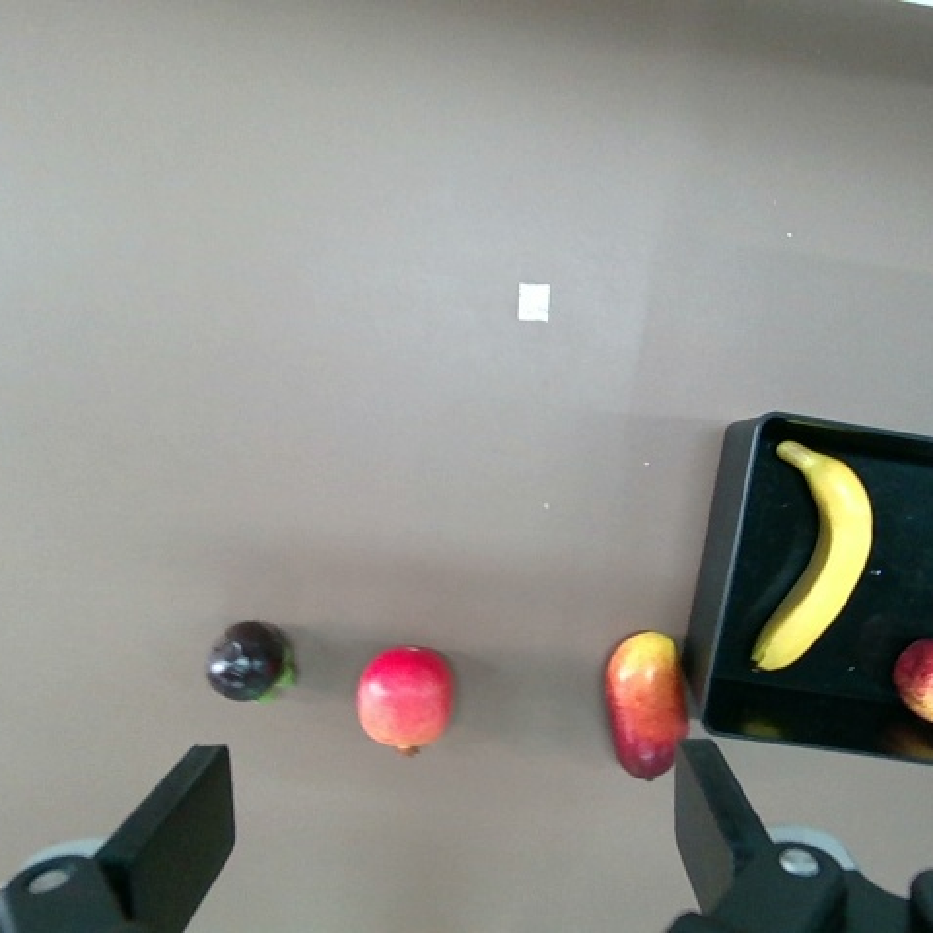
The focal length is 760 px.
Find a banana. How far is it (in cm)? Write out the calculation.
Pixel: (825, 584)
Edge pixels: (806, 651), (828, 458)
Size in pixels = √((828 − 806)² + (651 − 458)²) = 194 px
Real size ≈ 15.8 cm
Distance = focal length × real size ÷ size in pixels = 760 × 15.8 ÷ 194 = 61.9 cm
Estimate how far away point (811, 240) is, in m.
0.610
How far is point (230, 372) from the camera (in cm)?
61.6
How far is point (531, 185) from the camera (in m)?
0.601
